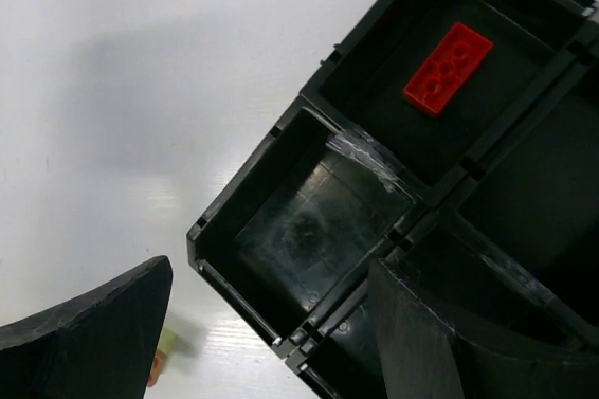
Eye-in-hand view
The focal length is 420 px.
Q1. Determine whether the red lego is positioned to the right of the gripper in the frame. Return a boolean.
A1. true

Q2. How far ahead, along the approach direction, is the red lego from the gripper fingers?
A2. 206 millimetres

